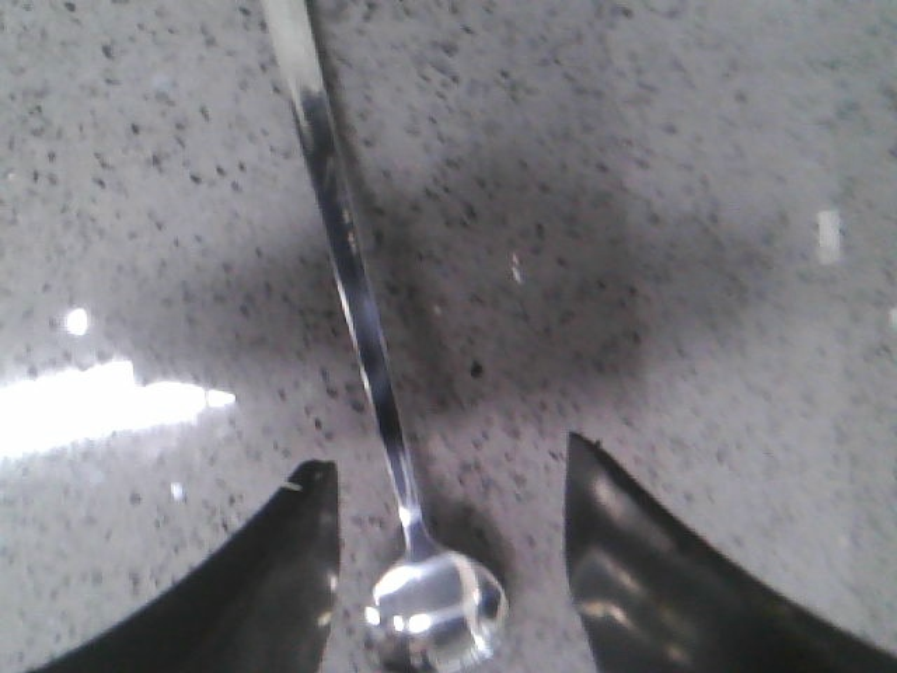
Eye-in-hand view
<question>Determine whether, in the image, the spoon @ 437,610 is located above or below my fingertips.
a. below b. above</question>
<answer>a</answer>
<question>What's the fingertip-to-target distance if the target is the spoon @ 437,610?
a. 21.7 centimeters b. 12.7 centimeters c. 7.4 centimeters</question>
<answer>c</answer>
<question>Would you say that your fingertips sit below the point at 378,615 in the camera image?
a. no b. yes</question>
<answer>a</answer>
